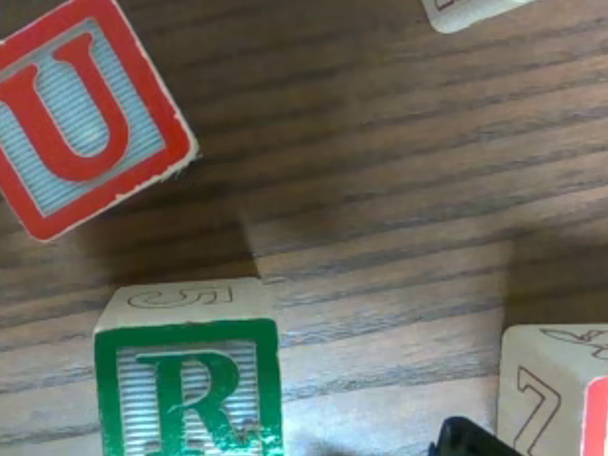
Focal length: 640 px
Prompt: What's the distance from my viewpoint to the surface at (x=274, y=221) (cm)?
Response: 13.0

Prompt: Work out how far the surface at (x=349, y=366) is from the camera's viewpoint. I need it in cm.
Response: 13.7

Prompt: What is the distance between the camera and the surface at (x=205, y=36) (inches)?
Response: 4.9

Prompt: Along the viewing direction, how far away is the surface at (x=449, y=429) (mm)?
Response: 95

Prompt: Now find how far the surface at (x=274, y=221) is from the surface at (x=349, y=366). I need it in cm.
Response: 3.5

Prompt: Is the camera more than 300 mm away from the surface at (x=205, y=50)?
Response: no

